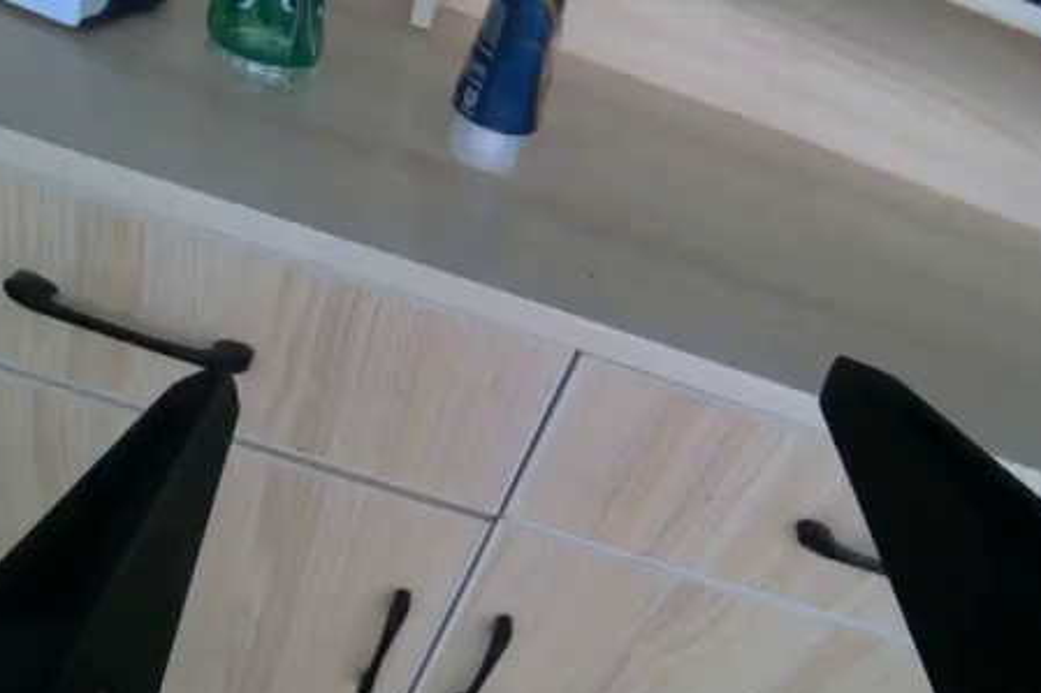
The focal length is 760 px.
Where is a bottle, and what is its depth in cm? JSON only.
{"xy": [263, 35], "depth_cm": 44.7}
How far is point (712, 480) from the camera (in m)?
0.445
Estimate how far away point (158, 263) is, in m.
0.374
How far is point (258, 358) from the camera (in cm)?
40.7
